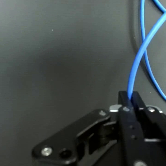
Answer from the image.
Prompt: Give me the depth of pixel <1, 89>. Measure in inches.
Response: 9.4 in

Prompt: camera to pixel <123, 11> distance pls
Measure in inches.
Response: 10.1 in

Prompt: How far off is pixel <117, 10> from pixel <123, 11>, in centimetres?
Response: 1.1 cm

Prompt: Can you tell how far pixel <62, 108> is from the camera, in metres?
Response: 0.272 m

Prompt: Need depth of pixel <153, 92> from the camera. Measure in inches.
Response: 12.6 in

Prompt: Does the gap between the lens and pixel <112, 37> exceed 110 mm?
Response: Yes

